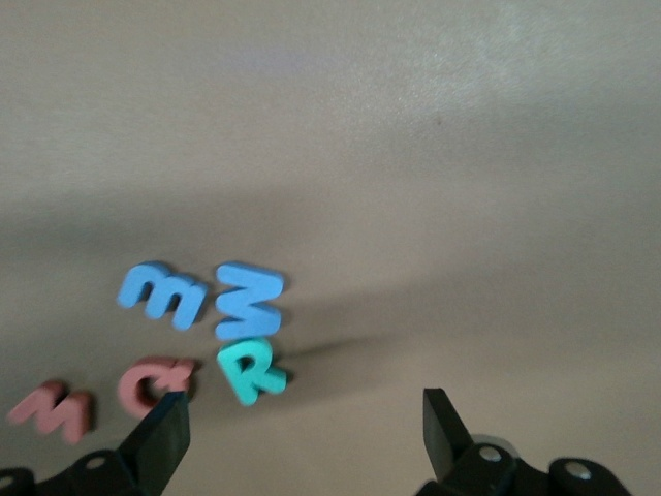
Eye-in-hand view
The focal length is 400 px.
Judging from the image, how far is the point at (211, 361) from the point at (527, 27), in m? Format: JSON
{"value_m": 0.225}
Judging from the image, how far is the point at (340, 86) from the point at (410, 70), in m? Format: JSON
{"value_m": 0.033}
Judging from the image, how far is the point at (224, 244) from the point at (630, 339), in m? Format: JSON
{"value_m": 0.233}
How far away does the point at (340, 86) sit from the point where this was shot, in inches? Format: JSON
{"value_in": 7.2}
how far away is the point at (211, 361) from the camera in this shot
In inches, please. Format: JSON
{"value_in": 8.3}
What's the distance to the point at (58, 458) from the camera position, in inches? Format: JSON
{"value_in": 8.5}
